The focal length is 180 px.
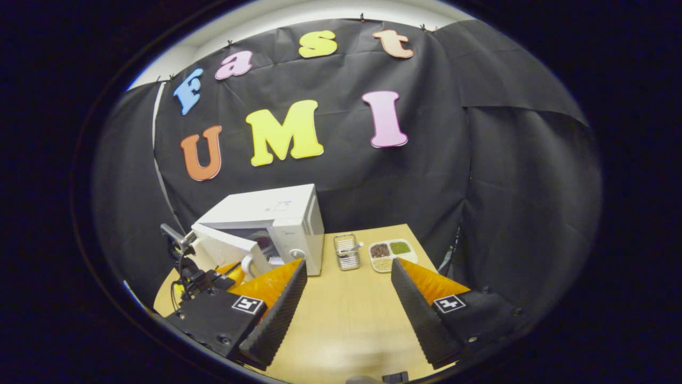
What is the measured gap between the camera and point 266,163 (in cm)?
73.6

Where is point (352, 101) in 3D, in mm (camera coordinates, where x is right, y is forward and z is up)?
(44, 640, 473)

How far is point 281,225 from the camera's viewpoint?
39.2 centimetres

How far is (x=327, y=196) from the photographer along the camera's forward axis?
0.79 m

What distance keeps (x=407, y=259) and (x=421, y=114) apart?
0.70 metres

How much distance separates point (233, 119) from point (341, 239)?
32.01 inches

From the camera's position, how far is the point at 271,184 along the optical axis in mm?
771

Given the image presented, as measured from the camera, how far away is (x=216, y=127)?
1.989ft

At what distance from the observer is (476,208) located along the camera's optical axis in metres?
0.71

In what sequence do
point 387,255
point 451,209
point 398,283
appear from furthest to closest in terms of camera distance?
point 451,209 > point 387,255 > point 398,283

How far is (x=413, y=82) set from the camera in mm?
573

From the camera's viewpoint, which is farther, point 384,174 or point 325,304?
point 384,174

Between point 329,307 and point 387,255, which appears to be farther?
point 387,255

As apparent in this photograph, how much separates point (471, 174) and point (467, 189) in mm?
107

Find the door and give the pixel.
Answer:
(224, 247)

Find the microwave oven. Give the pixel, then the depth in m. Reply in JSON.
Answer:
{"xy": [277, 214], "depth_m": 0.441}

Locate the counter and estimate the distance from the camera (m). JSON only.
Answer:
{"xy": [351, 310], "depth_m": 0.352}

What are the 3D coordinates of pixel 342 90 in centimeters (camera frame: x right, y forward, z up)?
(-0.1, 61.7, 53.3)

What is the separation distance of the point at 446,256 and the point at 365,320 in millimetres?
1045

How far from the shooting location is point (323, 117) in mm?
669
